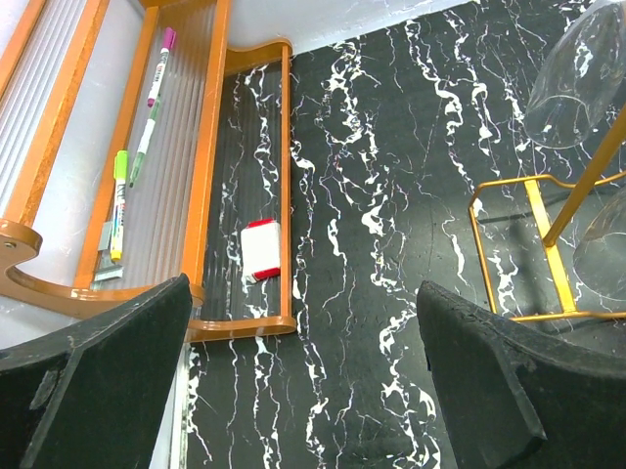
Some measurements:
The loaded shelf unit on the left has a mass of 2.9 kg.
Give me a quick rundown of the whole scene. A gripper with two dark fingers is over a black marble-look surface with white veins. On the left is an orange-brown framed rack with clear ribbed shelves, holding some markers and a small white and red item. On the right, clear glasses sit on a gold wire holder.
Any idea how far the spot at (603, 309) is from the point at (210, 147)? 432mm
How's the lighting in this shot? Bright and fairly even
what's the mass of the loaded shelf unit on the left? The loaded shelf unit on the left has a mass of 2.9 kg.
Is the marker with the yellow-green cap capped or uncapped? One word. Capped
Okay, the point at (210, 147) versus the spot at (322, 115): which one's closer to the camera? The point at (210, 147)
